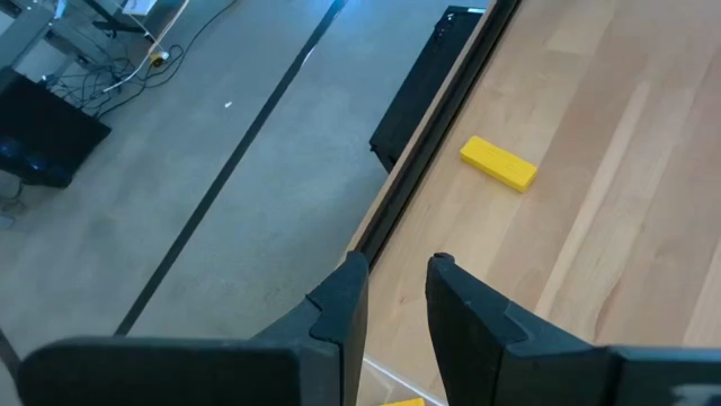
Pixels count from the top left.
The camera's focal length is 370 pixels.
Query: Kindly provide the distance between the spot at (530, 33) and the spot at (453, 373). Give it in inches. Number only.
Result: 17.5
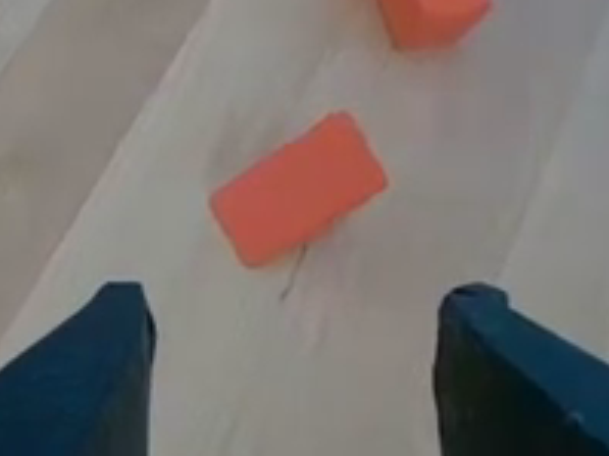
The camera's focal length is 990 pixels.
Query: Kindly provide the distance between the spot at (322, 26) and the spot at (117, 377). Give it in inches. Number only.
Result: 12.1
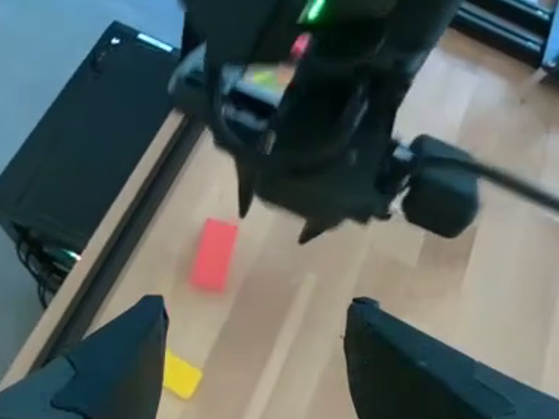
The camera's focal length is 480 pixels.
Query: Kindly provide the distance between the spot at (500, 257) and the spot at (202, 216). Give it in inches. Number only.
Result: 11.8
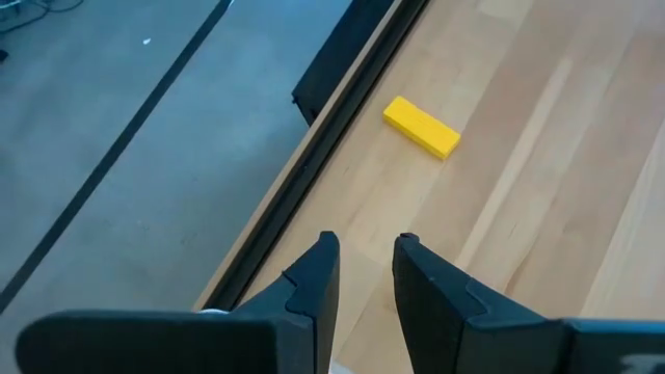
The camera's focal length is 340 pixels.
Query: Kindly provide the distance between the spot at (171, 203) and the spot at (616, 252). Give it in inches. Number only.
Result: 52.9
